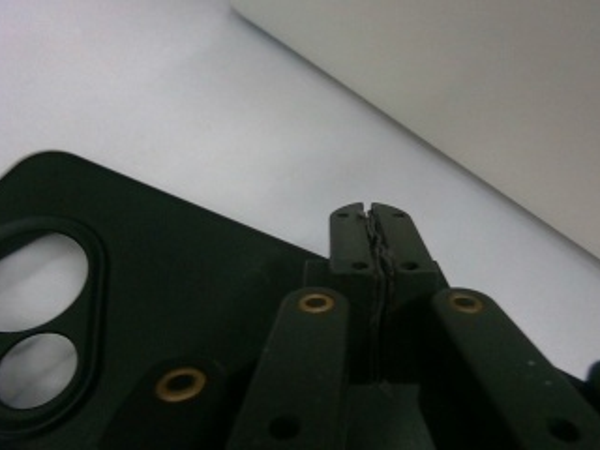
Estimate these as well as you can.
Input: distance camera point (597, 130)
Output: 10.8 cm
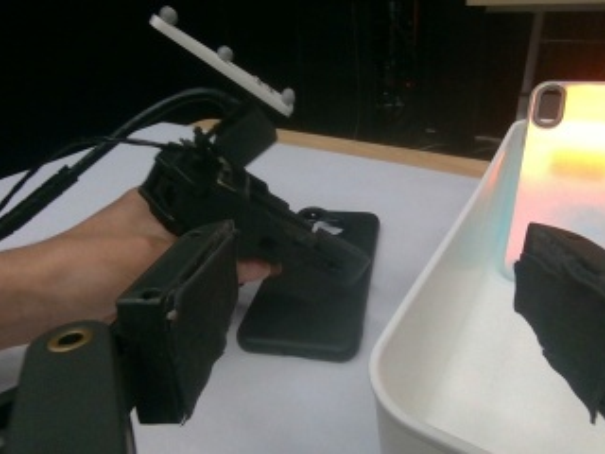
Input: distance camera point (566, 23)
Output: 137.6 cm
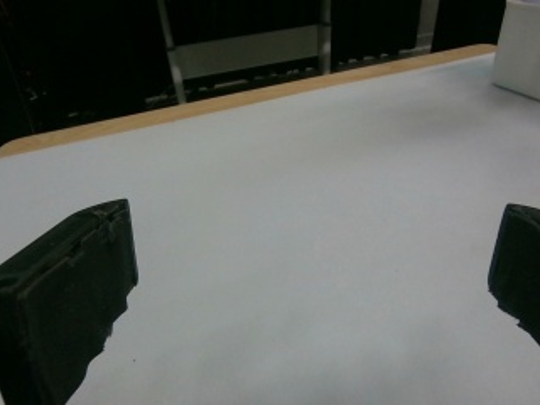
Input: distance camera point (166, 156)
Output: 35.7 cm
